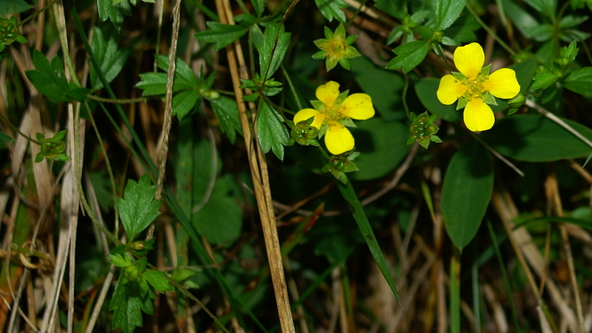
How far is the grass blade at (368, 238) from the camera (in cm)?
57.7
